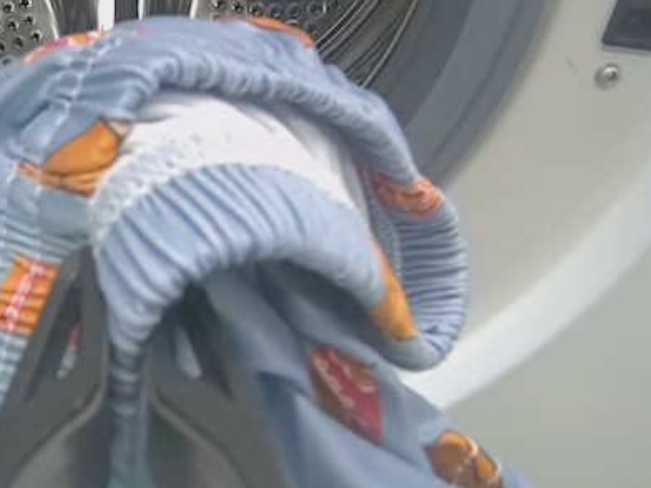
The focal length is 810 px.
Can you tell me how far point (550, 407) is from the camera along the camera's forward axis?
0.382 metres

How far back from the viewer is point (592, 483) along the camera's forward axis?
0.418 meters

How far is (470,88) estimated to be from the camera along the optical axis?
0.310 meters

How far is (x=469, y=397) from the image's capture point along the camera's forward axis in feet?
1.214

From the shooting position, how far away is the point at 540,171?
1.110 feet

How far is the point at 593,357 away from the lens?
370 millimetres

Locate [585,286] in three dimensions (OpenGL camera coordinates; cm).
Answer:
(9.7, -1.6, -35.2)

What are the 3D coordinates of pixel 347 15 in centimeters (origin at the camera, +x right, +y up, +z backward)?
(1.6, 16.6, -61.0)

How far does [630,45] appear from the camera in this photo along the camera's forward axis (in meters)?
0.316

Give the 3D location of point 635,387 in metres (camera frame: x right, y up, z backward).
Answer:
(0.124, -0.059, -0.385)

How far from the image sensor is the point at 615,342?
36.7cm

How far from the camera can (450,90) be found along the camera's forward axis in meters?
0.310
